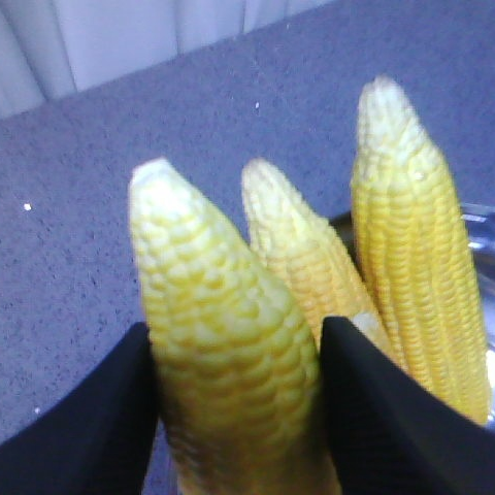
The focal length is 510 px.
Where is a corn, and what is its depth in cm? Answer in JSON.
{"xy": [235, 353], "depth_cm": 9.5}
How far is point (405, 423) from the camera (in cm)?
7.5
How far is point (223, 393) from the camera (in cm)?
8.6
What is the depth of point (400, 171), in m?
0.190
